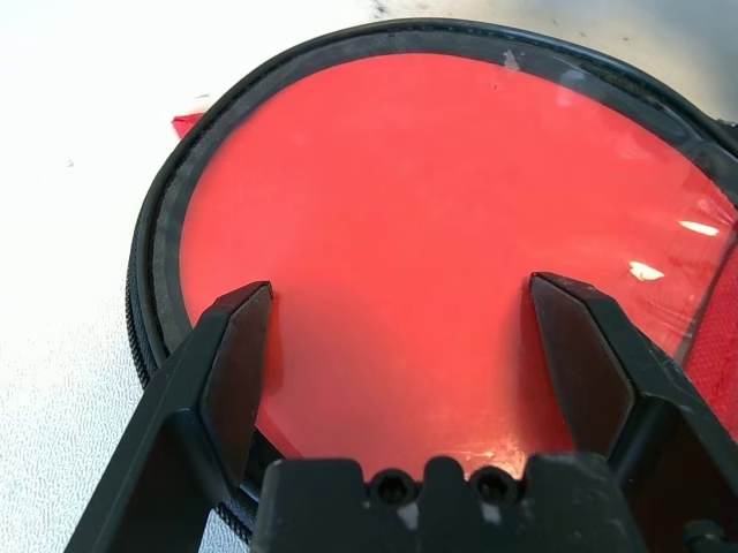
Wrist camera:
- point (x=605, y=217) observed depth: 13.8 centimetres
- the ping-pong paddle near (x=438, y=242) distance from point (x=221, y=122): 8.1 centimetres
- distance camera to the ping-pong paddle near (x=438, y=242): 13.1 centimetres
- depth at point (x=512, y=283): 12.5 centimetres
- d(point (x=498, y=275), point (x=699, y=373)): 5.6 centimetres
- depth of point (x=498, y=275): 12.6 centimetres
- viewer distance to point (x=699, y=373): 11.7 centimetres
